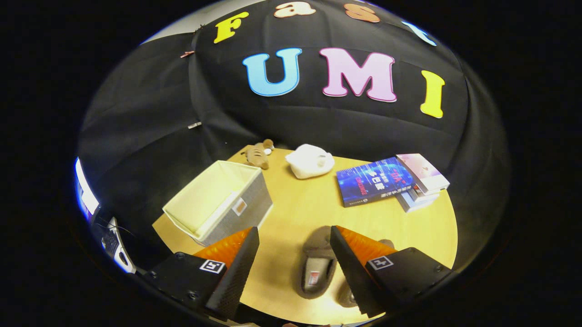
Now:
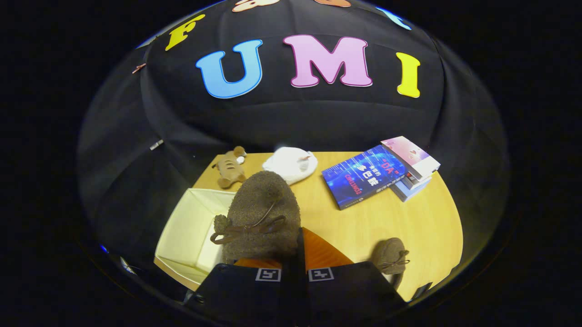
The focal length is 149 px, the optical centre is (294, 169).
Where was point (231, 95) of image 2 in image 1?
[270, 94]
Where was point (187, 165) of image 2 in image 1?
[218, 149]
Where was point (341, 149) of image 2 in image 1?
[358, 158]
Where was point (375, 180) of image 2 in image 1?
[382, 186]
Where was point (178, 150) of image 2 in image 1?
[213, 134]
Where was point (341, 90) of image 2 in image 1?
[366, 102]
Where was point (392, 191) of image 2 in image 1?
[397, 200]
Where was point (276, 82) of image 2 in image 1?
[310, 88]
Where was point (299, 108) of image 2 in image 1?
[328, 114]
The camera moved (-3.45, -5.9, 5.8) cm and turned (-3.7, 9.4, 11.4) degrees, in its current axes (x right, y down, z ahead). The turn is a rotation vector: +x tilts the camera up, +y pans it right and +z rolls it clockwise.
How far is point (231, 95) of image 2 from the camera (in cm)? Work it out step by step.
In image 1: (270, 94)
Lens distortion: too large to triangulate
Estimated depth: about 56.9 cm
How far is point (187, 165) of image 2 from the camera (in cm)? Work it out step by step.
In image 1: (218, 149)
Lens distortion: too large to triangulate
Estimated depth: about 85.5 cm
